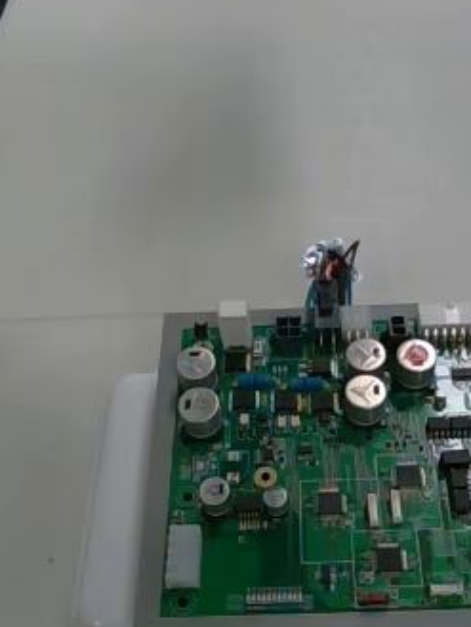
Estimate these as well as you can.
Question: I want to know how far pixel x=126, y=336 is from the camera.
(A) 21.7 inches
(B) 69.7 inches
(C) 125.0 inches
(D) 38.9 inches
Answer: A

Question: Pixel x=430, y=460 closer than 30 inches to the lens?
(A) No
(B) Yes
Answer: B

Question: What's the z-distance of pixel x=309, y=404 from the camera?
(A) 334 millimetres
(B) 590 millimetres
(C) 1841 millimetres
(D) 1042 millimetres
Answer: A

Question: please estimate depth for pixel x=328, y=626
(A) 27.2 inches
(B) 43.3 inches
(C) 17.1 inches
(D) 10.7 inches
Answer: D

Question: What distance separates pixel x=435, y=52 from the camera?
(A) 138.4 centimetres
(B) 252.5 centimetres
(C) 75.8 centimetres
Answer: C

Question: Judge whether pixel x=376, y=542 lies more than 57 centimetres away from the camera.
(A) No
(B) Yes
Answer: A

